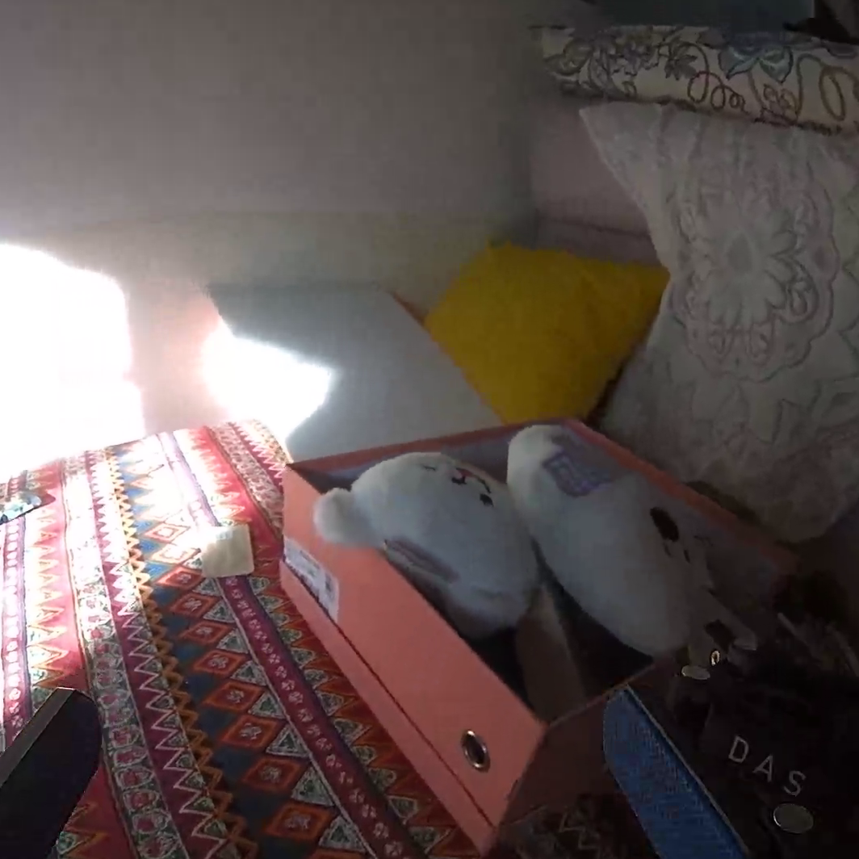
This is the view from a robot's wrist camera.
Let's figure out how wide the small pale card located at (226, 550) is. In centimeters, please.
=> 5.2cm.
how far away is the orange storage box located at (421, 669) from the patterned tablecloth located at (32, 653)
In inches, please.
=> 12.2in.
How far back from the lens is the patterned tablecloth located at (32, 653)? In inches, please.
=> 16.9in.
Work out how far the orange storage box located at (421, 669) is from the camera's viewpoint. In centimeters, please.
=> 35.4cm.
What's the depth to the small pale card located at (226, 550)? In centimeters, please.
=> 56.9cm.
